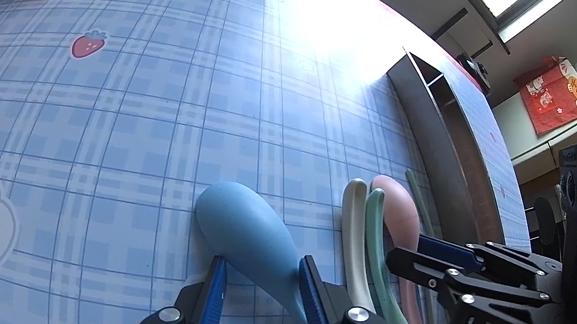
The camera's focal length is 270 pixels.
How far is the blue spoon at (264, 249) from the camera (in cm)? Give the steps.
Physical span: about 3.0 cm
Opposite edges: (243, 275), (285, 226)
Span in the image = sqrt((285 - 243)^2 + (275 - 226)^2) = 65 px
Depth = focal length * physical span / span in the image = 270 * 3.0 / 65 = 12.5 cm
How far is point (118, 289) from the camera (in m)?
0.10
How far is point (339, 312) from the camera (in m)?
0.08
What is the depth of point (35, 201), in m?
0.10
